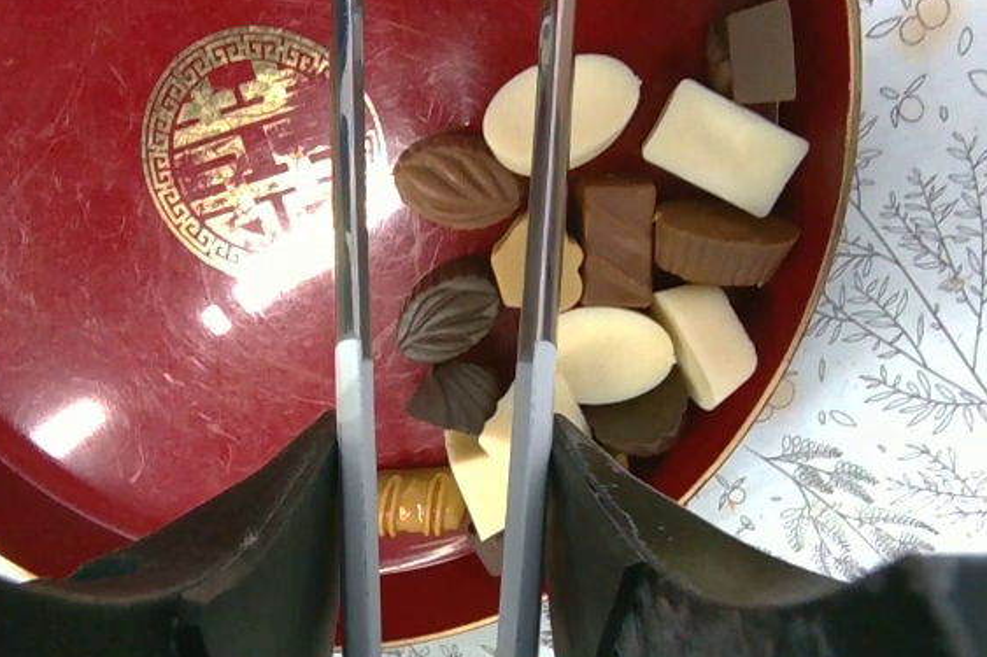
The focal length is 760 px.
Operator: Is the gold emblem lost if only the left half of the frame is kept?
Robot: no
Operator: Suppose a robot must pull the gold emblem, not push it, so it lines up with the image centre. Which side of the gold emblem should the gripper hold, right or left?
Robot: right
